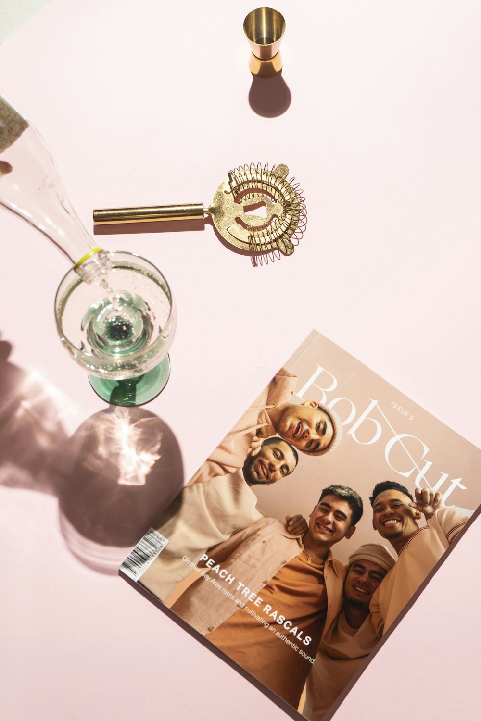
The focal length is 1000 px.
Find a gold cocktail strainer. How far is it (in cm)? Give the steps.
Pixel: (236, 210)
Edge pixels: (94, 215), (304, 207)
Size in pixels = √((304 − 94)² + (215 − 207)²) = 210 px
True size ≈ 18.5 cm
Depth = focal length × true size / size in pixels = 1000 × 18.5 / 210 = 88.1 cm
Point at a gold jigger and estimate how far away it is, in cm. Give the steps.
Pixel: (264, 41)
Edge pixels: (264, 7), (265, 77)
Size in pixels = √((265 − 264)² + (77 − 7)²) = 70 px
True size ≈ 6.3 cm
Depth = focal length × true size / size in pixels = 1000 × 6.3 / 70 = 90.0 cm
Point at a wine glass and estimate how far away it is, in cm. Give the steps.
Pixel: (120, 328)
Edge pixels: (104, 250), (134, 404)
Size in pixels = √((134 − 104)² + (404 − 250)²) = 157 px
True size ≈ 12.8 cm
Depth = focal length × true size / size in pixels = 1000 × 12.8 / 157 = 81.5 cm
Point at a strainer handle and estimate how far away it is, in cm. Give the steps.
Pixel: (148, 214)
Edge pixels: (94, 217), (205, 211)
Size in pixels = √((205 − 94)² + (217 − 211)²) = 111 px
True size ≈ 9.6 cm
Depth = focal length × true size / size in pixels = 1000 × 9.6 / 111 = 86.5 cm
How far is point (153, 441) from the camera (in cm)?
84.6
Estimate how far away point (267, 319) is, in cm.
86.6
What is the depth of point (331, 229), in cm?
88.3
